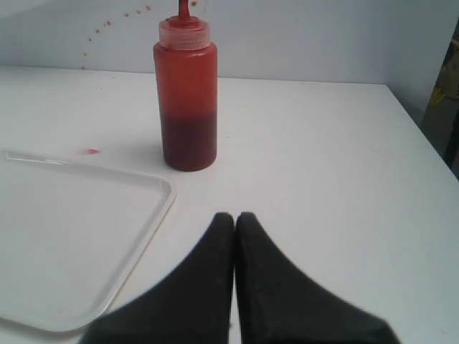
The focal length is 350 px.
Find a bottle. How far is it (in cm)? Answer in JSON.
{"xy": [183, 53], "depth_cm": 36.8}
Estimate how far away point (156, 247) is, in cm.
34.6
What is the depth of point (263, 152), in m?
0.493
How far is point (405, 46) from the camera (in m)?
0.659
